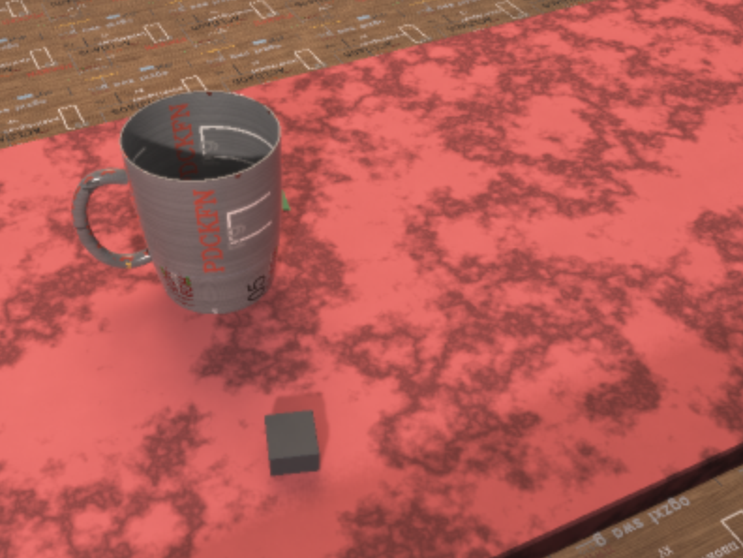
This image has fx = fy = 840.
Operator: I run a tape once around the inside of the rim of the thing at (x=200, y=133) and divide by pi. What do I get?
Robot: 3.8 inches.
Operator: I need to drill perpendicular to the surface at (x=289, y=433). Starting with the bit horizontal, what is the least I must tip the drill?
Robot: 90°.
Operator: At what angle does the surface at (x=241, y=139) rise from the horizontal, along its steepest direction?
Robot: 88°.
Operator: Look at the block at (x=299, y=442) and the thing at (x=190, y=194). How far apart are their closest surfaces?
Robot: 4.1 inches.
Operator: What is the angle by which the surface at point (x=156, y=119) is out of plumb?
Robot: 0°.
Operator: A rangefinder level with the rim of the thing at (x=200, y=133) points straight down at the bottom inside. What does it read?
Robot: 4.4 inches.
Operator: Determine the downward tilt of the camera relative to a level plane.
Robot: 42°.
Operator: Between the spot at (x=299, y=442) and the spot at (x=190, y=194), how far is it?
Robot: 6.3 inches.
